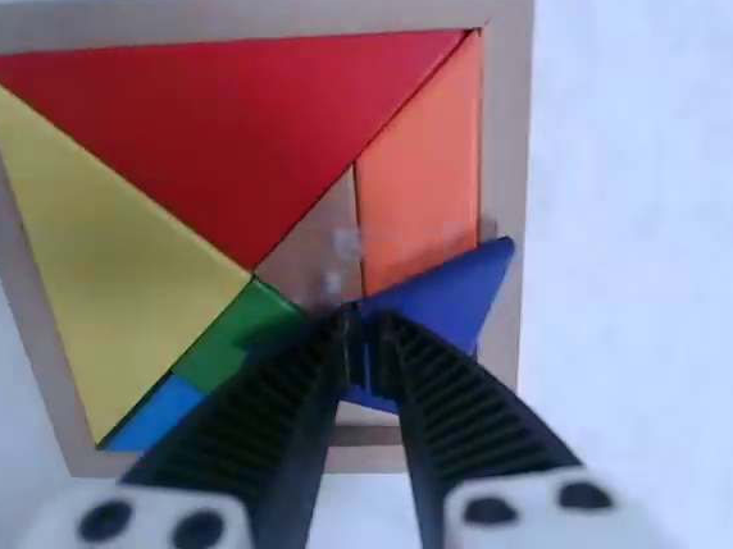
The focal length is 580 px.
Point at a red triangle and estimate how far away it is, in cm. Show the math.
Location: (242, 115)
Opposite edges: (223, 42), (235, 258)
Size in pixels = sqrt((235 - 223)^2 + (258 - 42)^2) = 216 px
Real size: about 4.8 cm
Depth = focal length * real size / size in pixels = 580 * 4.8 / 216 = 12.9 cm
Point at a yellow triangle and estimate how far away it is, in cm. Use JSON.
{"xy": [100, 254], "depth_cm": 13.8}
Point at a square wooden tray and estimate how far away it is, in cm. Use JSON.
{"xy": [506, 126], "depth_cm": 12.4}
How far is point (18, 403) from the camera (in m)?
0.168
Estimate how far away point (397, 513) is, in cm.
18.7
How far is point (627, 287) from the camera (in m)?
0.146
